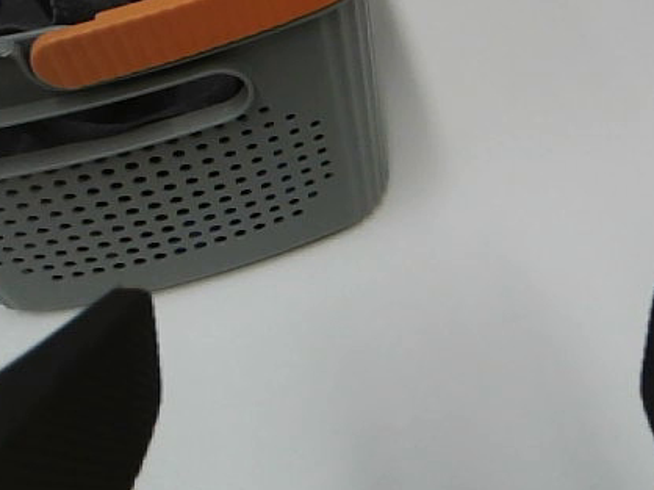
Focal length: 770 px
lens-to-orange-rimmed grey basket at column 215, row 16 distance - 28 cm
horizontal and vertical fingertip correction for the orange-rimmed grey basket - 7 cm to the left, 1 cm up
